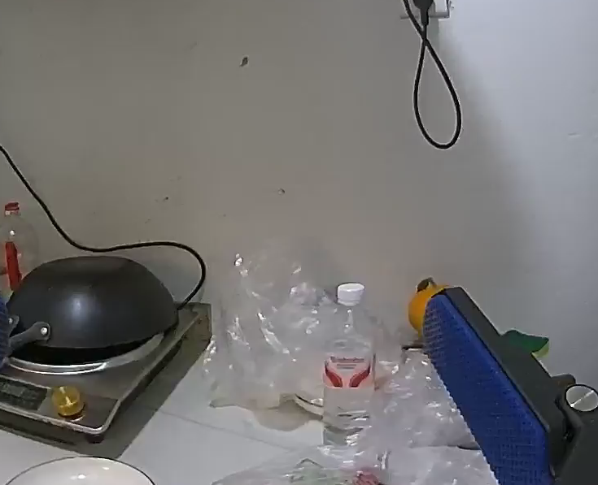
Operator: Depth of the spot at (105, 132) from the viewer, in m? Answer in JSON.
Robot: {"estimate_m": 0.935}
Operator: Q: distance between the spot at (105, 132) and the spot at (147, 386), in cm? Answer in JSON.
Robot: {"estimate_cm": 50.8}
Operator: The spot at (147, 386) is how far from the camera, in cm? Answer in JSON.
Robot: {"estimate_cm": 78.6}
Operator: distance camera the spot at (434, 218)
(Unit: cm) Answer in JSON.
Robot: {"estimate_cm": 86.6}
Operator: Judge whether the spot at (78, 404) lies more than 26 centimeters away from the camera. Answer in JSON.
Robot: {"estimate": true}
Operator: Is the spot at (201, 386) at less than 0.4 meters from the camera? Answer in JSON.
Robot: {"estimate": false}
